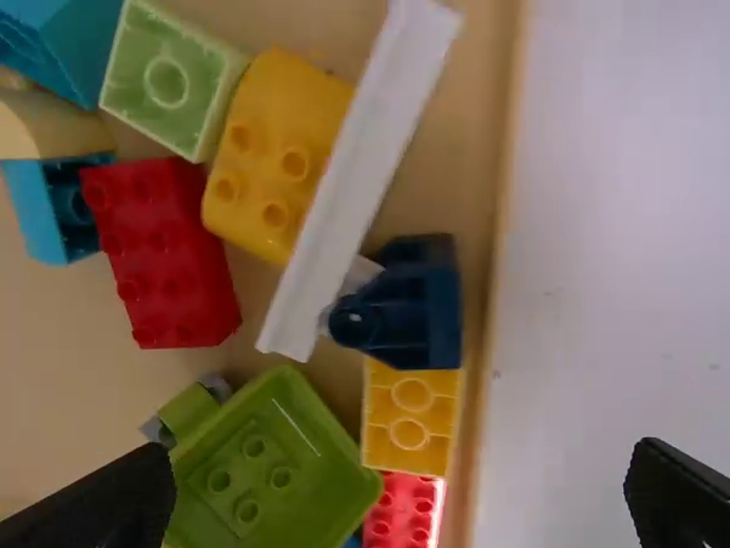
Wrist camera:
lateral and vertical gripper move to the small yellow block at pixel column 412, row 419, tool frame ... 0.004 m right and 0.035 m down.
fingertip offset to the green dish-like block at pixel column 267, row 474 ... 0.047 m left, 0.058 m down and 0.053 m forward.
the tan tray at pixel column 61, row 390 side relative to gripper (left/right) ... Left.
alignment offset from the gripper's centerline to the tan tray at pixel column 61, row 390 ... 0.155 m left and 0.061 m down.
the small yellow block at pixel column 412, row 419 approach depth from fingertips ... 0.055 m.
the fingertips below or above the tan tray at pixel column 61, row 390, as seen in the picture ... Below.
